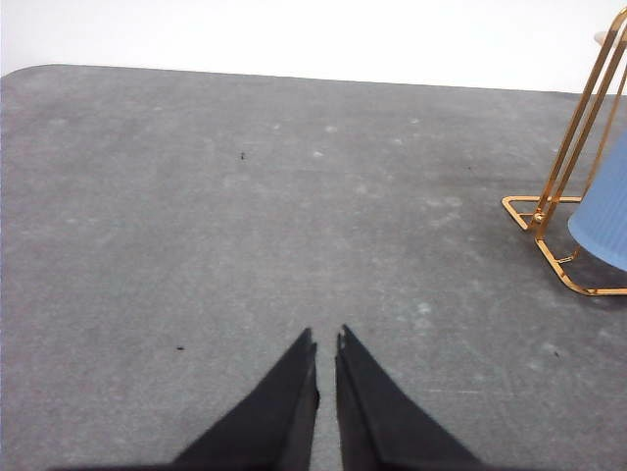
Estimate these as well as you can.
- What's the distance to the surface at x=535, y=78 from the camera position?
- 0.699 metres
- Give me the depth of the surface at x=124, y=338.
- 0.256 metres
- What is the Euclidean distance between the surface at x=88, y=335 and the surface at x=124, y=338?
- 0.021 metres
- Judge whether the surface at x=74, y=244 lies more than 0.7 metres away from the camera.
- No
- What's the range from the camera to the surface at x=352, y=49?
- 0.668 metres
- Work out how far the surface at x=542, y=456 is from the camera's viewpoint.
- 0.215 metres
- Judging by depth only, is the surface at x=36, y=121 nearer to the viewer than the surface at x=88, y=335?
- No
